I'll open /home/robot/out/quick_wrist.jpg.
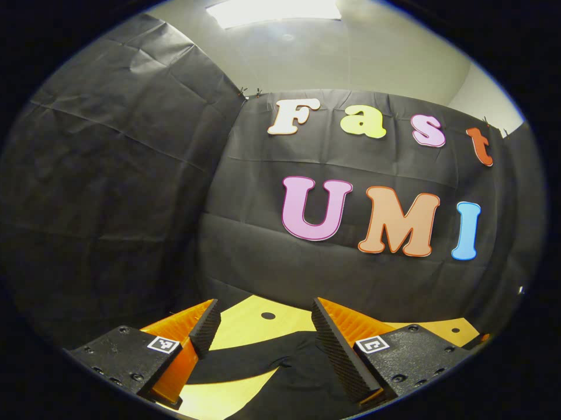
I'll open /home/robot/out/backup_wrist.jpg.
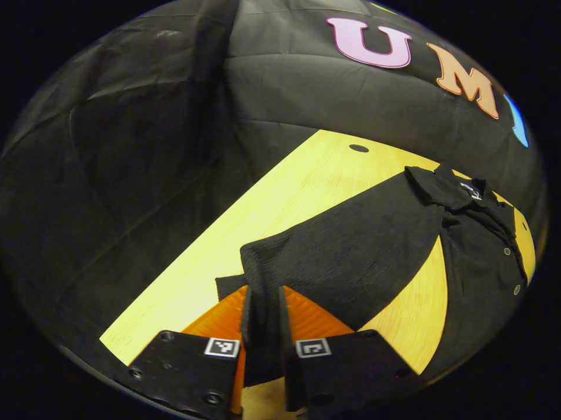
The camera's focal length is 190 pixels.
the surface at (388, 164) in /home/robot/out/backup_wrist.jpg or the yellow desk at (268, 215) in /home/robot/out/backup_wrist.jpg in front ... the yellow desk at (268, 215) in /home/robot/out/backup_wrist.jpg
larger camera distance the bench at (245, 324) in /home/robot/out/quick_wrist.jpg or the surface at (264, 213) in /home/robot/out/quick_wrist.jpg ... the surface at (264, 213) in /home/robot/out/quick_wrist.jpg
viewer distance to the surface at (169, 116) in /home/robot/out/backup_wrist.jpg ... 37.6 cm
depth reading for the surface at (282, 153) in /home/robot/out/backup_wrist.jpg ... 69.5 cm
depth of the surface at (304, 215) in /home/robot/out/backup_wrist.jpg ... 22.5 cm
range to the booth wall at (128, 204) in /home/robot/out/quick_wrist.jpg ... 47.5 cm
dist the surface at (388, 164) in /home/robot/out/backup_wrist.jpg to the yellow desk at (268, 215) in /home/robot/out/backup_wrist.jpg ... 30.8 cm
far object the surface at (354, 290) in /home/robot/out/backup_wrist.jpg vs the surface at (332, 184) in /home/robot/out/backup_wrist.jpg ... the surface at (332, 184) in /home/robot/out/backup_wrist.jpg
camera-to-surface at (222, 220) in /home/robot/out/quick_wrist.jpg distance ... 89.8 cm
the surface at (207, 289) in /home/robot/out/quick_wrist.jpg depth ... 83.3 cm
